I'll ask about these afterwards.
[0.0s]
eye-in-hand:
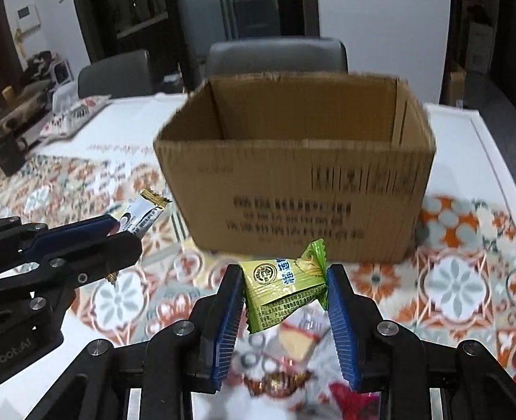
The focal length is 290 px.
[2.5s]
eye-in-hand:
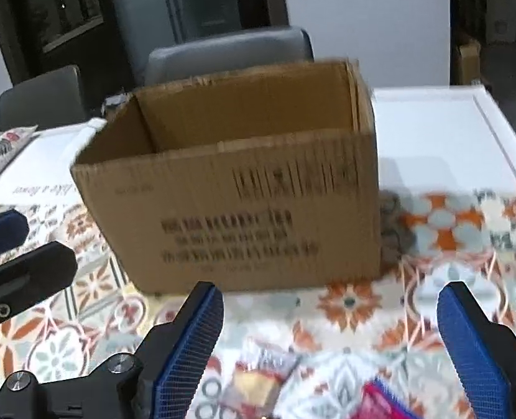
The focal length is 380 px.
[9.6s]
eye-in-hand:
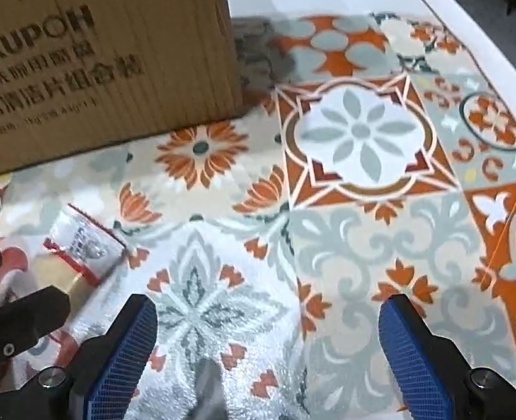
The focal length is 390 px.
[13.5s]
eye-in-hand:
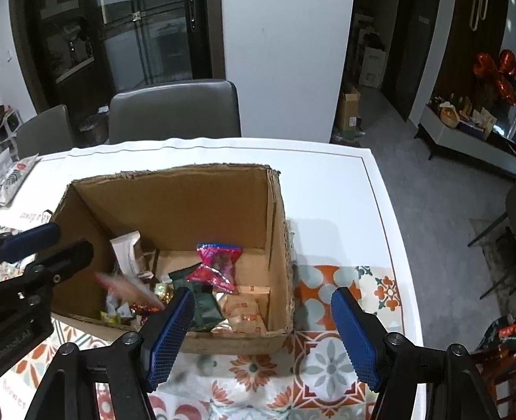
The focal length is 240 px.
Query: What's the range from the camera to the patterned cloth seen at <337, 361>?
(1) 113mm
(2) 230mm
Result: 2
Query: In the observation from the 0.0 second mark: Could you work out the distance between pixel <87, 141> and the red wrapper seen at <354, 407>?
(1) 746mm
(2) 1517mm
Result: 1
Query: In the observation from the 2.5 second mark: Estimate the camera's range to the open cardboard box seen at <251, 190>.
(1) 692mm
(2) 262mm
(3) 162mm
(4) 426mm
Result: 2
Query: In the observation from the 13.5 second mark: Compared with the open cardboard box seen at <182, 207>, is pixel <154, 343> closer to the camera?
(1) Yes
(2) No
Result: 1
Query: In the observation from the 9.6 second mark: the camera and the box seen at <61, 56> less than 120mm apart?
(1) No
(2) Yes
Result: 1
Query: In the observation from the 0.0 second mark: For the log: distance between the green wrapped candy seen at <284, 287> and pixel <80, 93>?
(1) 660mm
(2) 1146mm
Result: 2
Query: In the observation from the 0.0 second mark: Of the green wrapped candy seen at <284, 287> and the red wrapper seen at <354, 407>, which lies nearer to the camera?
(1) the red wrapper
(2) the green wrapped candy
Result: 2
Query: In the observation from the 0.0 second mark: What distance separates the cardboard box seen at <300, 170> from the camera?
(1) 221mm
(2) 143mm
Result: 1
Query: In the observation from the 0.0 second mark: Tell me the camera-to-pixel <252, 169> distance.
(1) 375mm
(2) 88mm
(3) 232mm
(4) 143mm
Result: 3
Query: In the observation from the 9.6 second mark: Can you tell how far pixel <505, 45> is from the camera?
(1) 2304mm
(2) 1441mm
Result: 2
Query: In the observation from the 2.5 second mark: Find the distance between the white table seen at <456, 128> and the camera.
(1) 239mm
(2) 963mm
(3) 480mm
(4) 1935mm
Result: 3
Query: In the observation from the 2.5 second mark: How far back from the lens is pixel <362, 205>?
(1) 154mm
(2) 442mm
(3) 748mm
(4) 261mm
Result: 4
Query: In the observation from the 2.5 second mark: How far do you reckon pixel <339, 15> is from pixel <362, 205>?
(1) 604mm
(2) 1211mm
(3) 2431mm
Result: 2
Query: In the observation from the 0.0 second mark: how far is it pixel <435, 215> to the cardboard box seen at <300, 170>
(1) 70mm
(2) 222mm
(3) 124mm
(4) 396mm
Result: 2
